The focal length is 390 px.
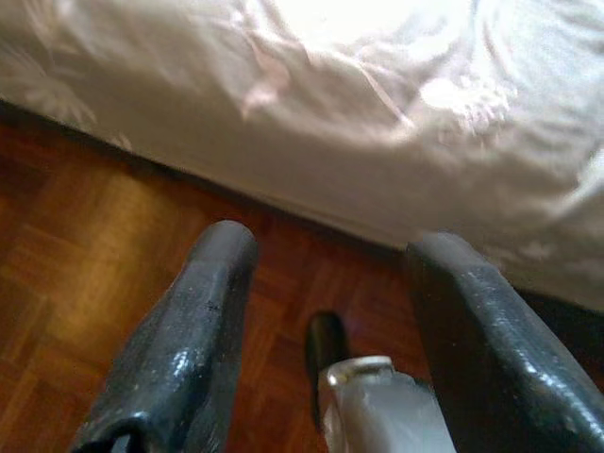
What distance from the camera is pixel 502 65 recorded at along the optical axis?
27.8 centimetres

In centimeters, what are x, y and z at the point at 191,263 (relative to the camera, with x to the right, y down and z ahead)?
(-2.4, 0.7, 7.7)

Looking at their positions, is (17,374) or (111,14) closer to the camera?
(111,14)

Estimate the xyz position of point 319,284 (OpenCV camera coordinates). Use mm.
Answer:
(22, 100, 670)

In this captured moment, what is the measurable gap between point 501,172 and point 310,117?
0.493ft

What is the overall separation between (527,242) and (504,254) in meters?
0.04

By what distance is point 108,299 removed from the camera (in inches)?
26.93

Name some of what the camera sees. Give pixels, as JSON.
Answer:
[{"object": "wooden parquet floor", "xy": [86, 237]}]

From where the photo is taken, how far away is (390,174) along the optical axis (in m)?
0.31

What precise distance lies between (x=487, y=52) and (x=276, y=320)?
1.718 feet

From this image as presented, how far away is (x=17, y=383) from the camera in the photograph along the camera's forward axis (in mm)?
689

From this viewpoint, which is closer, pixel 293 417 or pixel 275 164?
pixel 275 164

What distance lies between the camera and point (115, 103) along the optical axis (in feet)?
1.18

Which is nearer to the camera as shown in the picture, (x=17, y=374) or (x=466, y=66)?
(x=466, y=66)

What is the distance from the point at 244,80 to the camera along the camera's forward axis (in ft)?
0.97

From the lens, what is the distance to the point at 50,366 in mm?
684

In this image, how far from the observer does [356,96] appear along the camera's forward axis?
11.20 inches
